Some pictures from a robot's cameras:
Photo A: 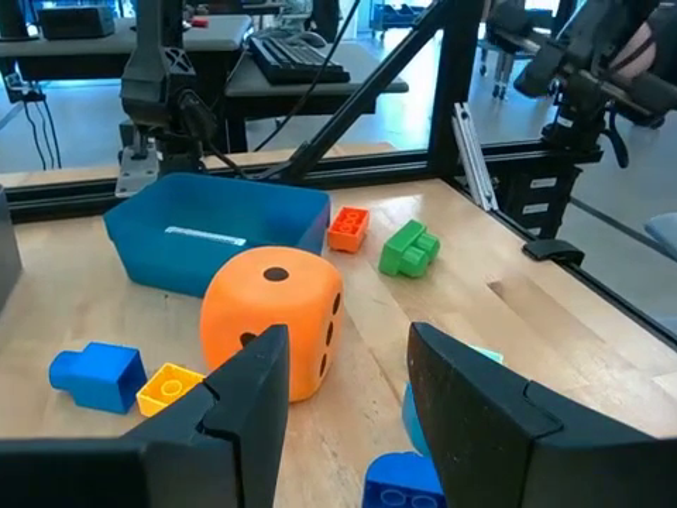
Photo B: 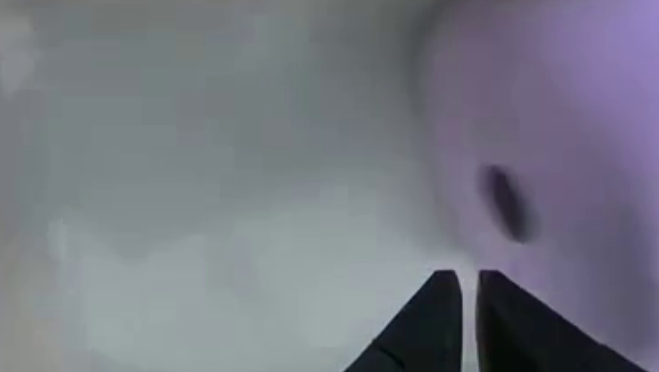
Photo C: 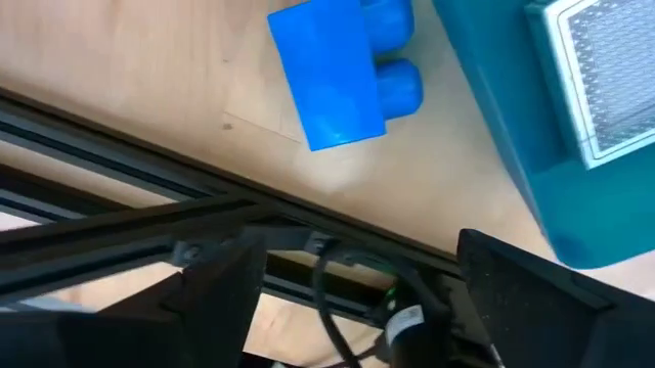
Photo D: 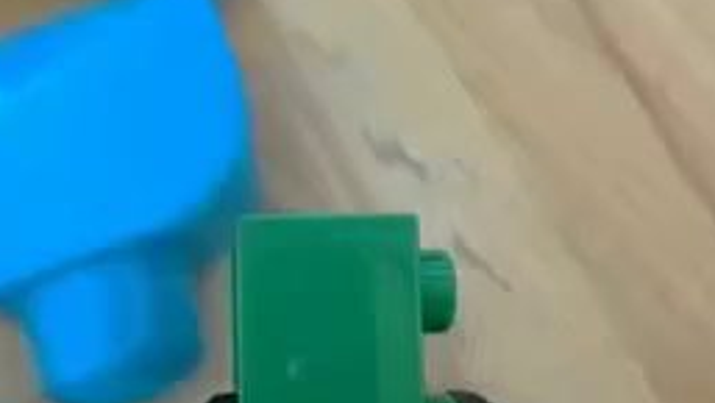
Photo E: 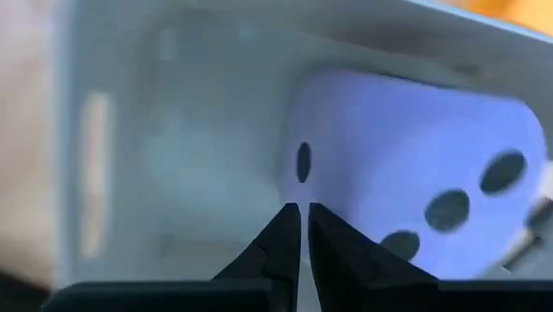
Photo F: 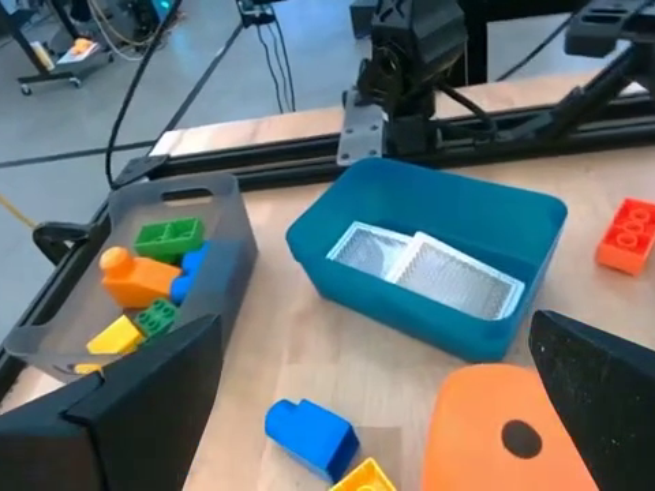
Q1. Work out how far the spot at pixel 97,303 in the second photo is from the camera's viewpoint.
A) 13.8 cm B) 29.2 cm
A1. A

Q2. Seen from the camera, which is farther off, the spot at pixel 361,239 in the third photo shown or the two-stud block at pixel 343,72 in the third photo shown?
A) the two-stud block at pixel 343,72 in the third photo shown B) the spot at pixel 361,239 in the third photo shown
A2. B

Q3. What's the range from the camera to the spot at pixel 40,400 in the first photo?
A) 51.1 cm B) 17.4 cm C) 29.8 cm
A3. C

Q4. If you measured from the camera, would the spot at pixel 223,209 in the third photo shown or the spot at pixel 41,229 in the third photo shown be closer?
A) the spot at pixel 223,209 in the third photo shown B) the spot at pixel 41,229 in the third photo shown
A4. B

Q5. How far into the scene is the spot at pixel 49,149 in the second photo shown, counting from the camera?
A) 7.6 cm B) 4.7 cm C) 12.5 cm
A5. C

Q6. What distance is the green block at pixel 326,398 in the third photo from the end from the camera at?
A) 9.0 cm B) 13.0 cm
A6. A

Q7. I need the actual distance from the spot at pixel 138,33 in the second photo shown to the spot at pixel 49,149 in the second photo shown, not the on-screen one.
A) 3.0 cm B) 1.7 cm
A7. A

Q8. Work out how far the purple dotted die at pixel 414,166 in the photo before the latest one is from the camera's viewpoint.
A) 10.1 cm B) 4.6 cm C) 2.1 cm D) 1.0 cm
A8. A

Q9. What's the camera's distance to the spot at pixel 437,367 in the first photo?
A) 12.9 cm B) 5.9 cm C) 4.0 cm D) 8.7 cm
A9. D

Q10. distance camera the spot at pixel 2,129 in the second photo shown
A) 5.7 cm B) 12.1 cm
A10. B

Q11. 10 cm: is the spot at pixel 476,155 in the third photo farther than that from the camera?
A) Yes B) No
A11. A

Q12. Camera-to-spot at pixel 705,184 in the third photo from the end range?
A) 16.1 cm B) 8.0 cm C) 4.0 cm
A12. A

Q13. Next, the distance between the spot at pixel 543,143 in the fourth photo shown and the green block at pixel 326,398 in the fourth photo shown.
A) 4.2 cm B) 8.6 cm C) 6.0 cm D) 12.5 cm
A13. B

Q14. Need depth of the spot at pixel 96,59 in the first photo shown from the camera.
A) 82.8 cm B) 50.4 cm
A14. A

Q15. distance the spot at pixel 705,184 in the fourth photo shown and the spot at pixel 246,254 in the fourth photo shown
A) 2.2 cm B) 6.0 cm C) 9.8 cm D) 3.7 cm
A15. C

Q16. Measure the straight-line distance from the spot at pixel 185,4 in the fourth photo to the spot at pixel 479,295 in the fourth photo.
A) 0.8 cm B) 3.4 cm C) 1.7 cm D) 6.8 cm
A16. D

